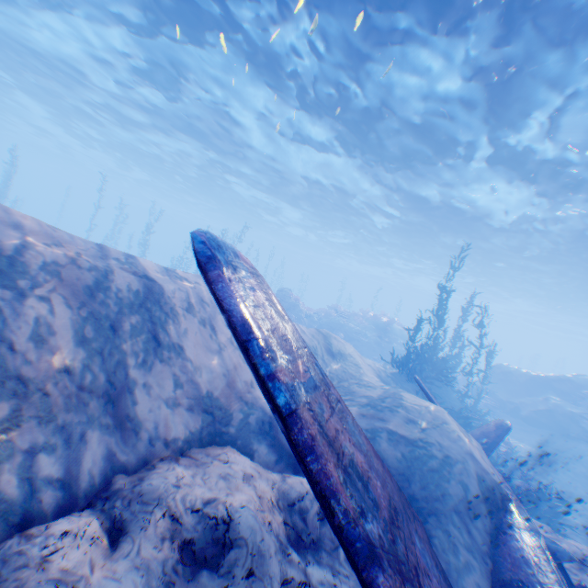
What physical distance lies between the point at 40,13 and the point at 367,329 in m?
28.3

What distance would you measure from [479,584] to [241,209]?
146 ft

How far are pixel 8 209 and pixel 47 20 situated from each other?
63.9 feet

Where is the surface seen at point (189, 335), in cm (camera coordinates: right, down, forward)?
(-185, 74, 522)

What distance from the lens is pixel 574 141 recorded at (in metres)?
11.4

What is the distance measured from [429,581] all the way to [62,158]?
2869 inches

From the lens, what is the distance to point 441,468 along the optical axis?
541 centimetres

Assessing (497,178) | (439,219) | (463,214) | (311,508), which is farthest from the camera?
(439,219)

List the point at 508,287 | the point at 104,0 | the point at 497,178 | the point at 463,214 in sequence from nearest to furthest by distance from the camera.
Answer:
the point at 104,0 < the point at 497,178 < the point at 463,214 < the point at 508,287

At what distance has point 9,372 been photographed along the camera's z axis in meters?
3.08

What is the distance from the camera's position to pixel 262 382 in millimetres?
2707

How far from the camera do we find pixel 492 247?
24844 mm

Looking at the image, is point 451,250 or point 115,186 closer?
point 451,250

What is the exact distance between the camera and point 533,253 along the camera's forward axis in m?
23.1

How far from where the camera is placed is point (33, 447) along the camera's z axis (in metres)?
2.99

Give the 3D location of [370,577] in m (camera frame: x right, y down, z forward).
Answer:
(0.62, 2.29, 2.37)

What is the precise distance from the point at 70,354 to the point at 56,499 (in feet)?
4.98

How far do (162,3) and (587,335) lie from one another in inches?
2631

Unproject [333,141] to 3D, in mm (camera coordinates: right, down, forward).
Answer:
(2289, -8967, 17234)

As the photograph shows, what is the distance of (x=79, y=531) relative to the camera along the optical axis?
2.61 m

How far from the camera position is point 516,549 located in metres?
4.66

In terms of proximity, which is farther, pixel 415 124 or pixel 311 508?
pixel 415 124

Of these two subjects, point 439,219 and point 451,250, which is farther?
point 451,250
